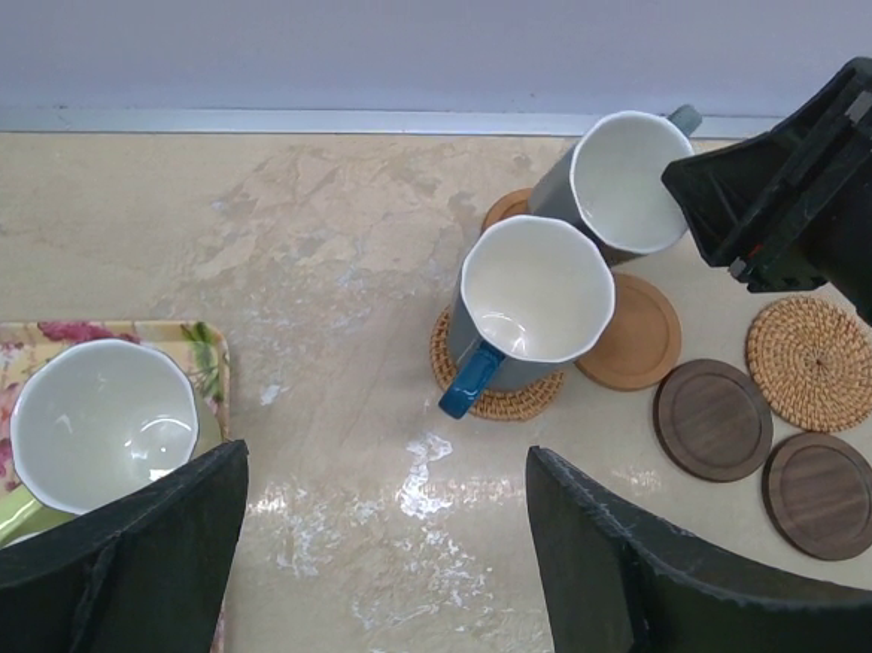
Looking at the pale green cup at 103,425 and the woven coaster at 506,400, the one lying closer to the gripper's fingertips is the pale green cup.
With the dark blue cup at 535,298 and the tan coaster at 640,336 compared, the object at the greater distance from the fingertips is the tan coaster.
